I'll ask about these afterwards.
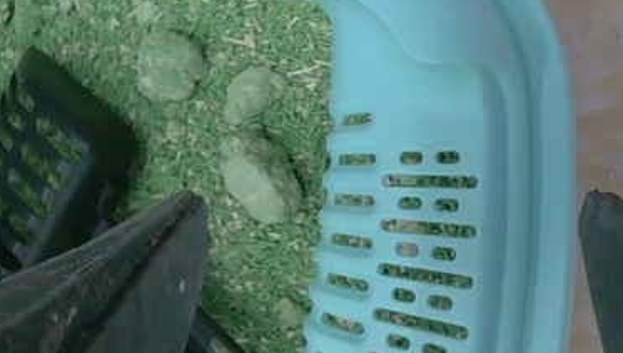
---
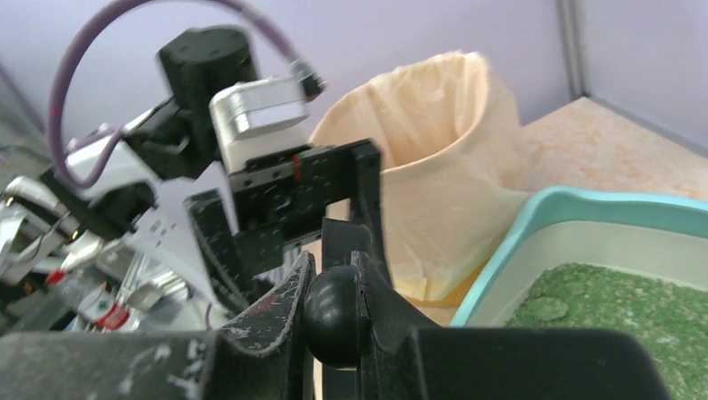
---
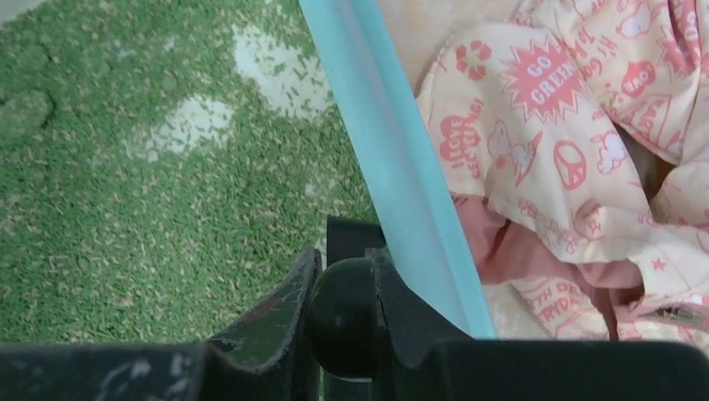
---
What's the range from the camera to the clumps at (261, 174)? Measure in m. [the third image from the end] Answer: 0.333
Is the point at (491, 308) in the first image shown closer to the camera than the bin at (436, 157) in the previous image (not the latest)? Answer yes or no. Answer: Yes.
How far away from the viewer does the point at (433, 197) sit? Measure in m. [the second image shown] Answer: 0.418
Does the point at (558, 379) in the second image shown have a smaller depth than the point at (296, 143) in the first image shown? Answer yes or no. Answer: Yes.
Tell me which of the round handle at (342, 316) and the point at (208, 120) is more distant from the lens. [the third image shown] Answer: point at (208, 120)
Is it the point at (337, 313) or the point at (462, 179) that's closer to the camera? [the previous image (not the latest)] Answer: point at (337, 313)
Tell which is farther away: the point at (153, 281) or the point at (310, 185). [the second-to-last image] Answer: point at (153, 281)
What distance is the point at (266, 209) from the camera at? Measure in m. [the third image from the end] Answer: 0.338
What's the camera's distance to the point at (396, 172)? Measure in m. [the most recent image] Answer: 0.211
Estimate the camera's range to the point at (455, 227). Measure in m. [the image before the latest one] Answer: 0.434
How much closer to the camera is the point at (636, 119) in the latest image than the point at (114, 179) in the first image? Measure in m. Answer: 0.074
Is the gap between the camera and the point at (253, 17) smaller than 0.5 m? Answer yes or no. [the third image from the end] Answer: Yes.
